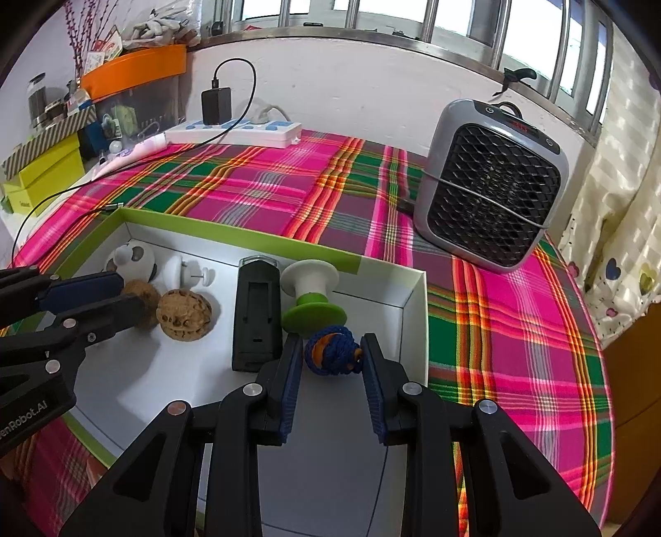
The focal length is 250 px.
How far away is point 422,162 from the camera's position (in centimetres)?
37.4

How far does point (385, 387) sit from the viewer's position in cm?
8.1

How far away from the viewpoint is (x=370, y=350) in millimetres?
103

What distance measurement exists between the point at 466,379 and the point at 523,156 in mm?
157

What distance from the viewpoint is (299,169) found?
11.36 inches

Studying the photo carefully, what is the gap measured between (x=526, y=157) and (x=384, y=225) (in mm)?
140

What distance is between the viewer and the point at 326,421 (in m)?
0.110

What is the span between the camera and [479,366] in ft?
0.452

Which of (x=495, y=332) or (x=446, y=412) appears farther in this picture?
(x=495, y=332)

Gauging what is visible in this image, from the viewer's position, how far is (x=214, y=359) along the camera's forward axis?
4.88 inches

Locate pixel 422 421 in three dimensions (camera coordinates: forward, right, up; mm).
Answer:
(63, 28, -42)

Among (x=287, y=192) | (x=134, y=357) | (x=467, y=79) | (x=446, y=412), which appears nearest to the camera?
(x=446, y=412)

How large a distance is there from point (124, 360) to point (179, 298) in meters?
0.060

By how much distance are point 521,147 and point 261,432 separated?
0.215 metres

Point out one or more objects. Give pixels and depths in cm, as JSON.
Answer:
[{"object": "blue knotted ball", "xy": [332, 350], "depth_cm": 11.0}]

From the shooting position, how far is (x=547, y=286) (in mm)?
204

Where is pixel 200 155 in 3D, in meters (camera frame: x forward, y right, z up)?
(0.309, -0.189, 0.178)

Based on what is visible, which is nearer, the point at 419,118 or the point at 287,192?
the point at 287,192
